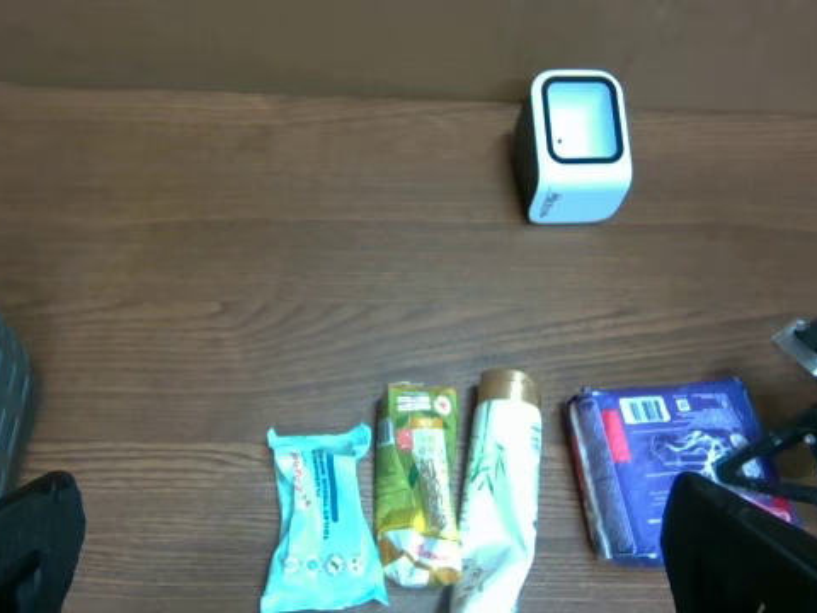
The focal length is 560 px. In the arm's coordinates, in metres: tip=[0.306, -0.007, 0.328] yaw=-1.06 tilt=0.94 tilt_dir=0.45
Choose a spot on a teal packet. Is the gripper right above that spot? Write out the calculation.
Teal packet: pixel (324, 578)
Where the gripper would land: (324, 571)
Offset right in the image ≈ 0.000 m
Offset up in the image ≈ -0.004 m
Image right, in the arm's axes = (cos(yaw), sin(yaw)) = (cos(-1.06), sin(-1.06)) = (0.489, -0.872)
Image up, in the arm's axes = (-sin(yaw), cos(yaw)) = (0.872, 0.489)
Move = offset right · image right + offset up · image up = 0.000 · (0.489, -0.872) + (-0.004) · (0.872, 0.489) = (-0.003, -0.002) m
Goal = tip + move = (0.306, -0.007) + (-0.003, -0.002) = (0.303, -0.009) m
Length of the move = √((-0.003)² + (-0.002)²) = 0.004 m
Lined up (within 0.02 m)? 0.004 < 0.02, so yes
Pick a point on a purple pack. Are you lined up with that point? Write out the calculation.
Purple pack: pixel (651, 433)
Where the gripper would land: (324, 571)
Offset right in the image ≈ 0.229 m
Offset up in the image ≈ 0.089 m
Image right, in the arm's axes = (cos(yaw), sin(yaw)) = (cos(-1.06), sin(-1.06)) = (0.489, -0.872)
Image up, in the arm's axes = (-sin(yaw), cos(yaw)) = (0.872, 0.489)
Move = offset right · image right + offset up · image up = 0.229 · (0.489, -0.872) + 0.089 · (0.872, 0.489) = (0.190, -0.156) m
Goal = tip + move = (0.306, -0.007) + (0.190, -0.156) = (0.496, -0.163) m
Length of the move = √(0.190² + (-0.156)²) = 0.246 m
Lined up (within 0.02 m)? 0.246 ≥ 0.02, so no
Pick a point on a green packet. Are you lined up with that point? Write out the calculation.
Green packet: pixel (419, 411)
Where the gripper would land: (324, 571)
Offset right in the image ≈ 0.064 m
Offset up in the image ≈ 0.105 m
Image right, in the arm's axes = (cos(yaw), sin(yaw)) = (cos(-1.06), sin(-1.06)) = (0.489, -0.872)
Image up, in the arm's axes = (-sin(yaw), cos(yaw)) = (0.872, 0.489)
Move = offset right · image right + offset up · image up = 0.064 · (0.489, -0.872) + 0.105 · (0.872, 0.489) = (0.123, -0.004) m
Goal = tip + move = (0.306, -0.007) + (0.123, -0.004) = (0.429, -0.011) m
Length of the move = √(0.123² + (-0.004)²) = 0.123 m
Lined up (within 0.02 m)? 0.123 ≥ 0.02, so no
